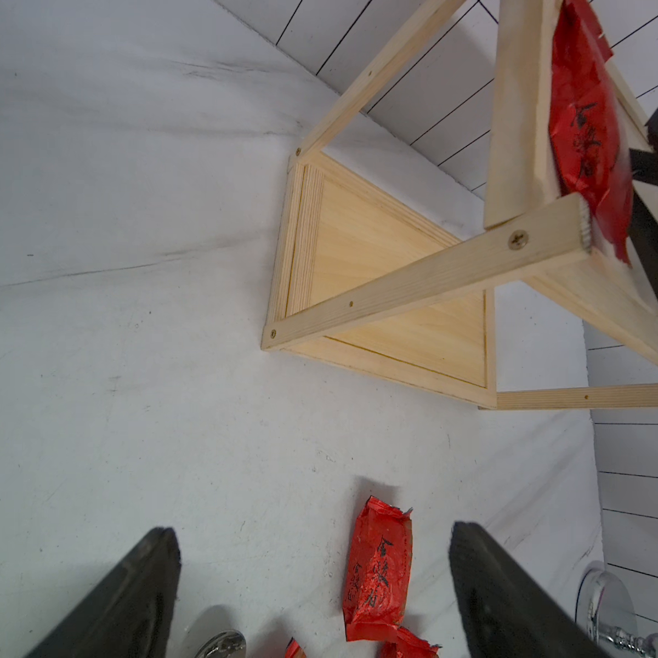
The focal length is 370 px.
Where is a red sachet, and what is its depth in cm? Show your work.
Position in the image: (379, 554)
Endpoints: (348, 566), (410, 575)
Apparent size = sqrt((410 - 348)^2 + (575 - 566)^2) = 63 px
Actual size: about 5.3 cm
Distance from the camera = focal length * actual size / apparent size = 370 * 5.3 / 63 = 31.1 cm
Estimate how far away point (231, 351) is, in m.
0.285
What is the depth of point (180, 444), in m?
0.254
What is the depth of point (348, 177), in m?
0.355
